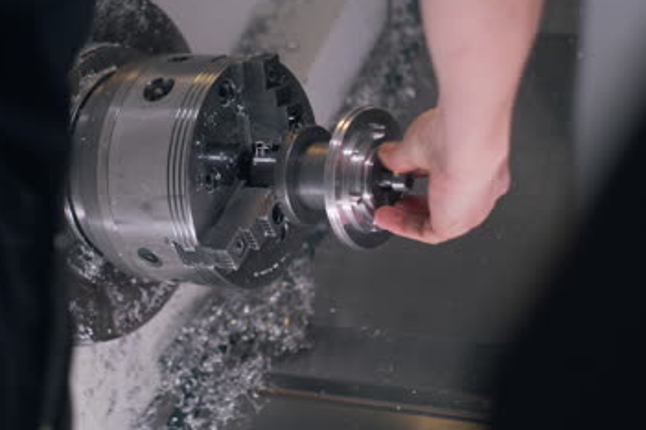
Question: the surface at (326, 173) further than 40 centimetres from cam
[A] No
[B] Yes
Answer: [B]

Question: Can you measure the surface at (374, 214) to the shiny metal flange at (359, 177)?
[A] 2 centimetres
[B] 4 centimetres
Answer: [B]

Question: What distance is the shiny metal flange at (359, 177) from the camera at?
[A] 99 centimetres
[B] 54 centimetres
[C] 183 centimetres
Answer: [A]

